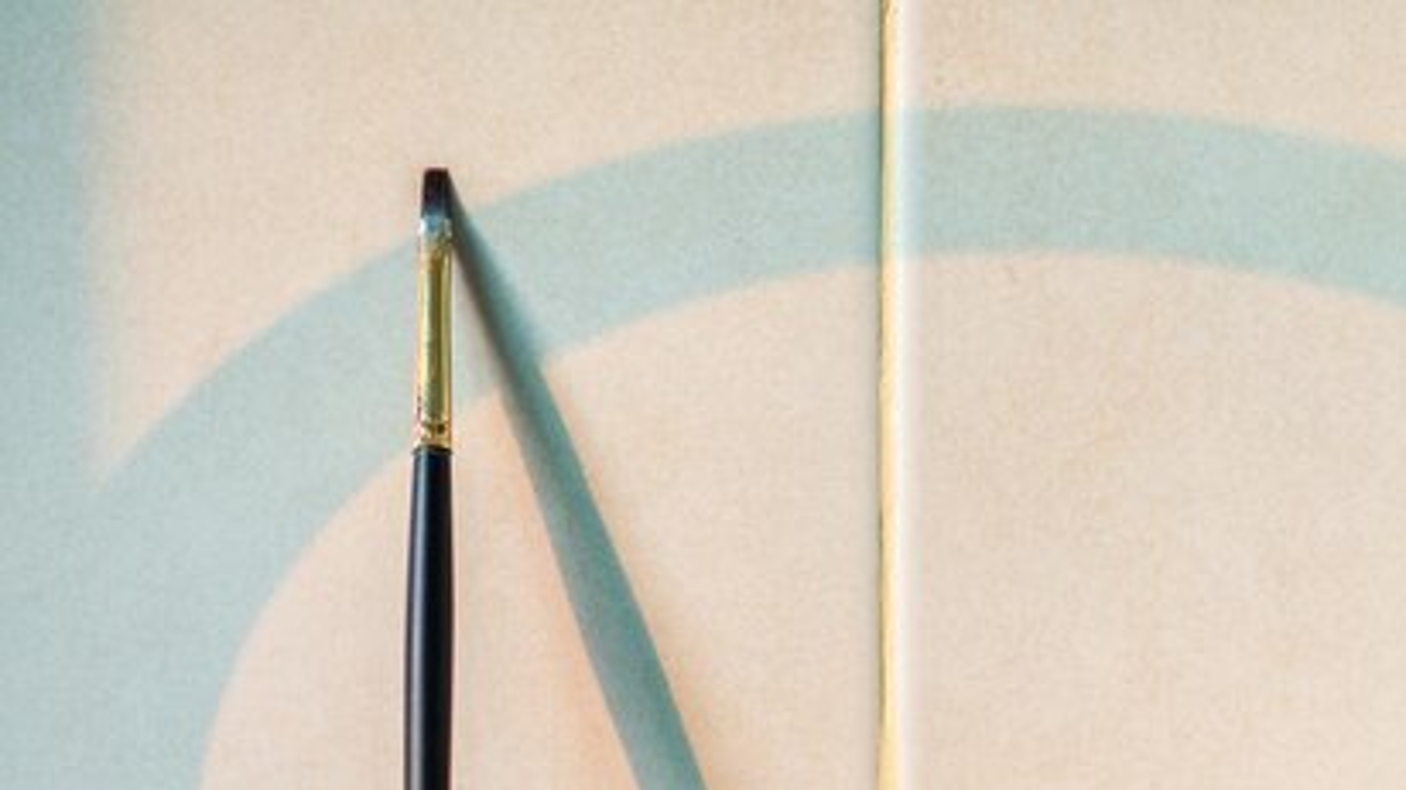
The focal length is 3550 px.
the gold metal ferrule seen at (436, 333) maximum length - 2 inches
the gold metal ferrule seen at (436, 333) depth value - 28 inches
